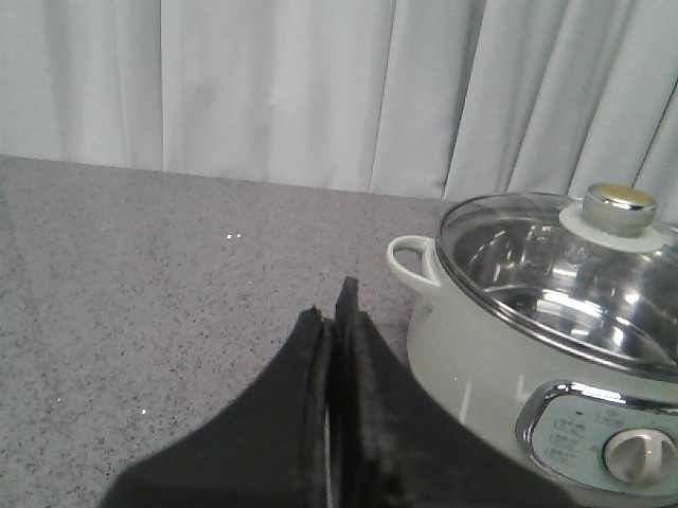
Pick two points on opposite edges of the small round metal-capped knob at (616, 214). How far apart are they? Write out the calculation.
Actual span ≈ 3.6 cm
Edges: (610, 232), (626, 186)
Span in the image = √((626 - 610)² + (232 - 186)²) = 49 px
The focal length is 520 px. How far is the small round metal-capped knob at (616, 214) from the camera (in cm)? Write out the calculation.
Depth = focal length × actual span / span in the image = 520 × 3.6 / 49 = 38.2 cm
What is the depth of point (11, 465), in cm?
35.2
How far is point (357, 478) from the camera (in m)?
0.07
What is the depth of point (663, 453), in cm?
29.9
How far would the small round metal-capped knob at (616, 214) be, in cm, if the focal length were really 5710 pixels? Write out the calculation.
Depth = focal length × actual span / span in the image = 5710 × 3.6 / 49 = 419.5 cm
